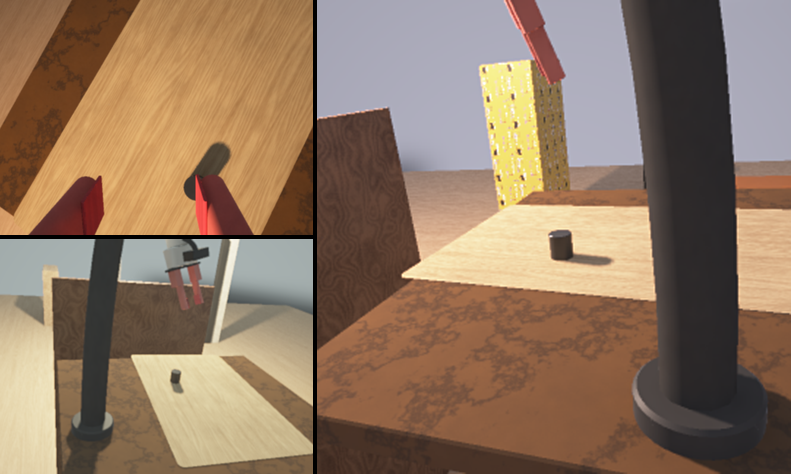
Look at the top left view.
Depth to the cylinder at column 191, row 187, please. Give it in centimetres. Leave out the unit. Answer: 30.1
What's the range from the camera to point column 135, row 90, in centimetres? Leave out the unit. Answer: 38.3
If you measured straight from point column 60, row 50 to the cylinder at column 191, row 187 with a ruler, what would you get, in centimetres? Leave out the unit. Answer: 33.6
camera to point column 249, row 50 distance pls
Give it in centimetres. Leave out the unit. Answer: 35.7
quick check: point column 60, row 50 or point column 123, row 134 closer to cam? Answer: point column 123, row 134
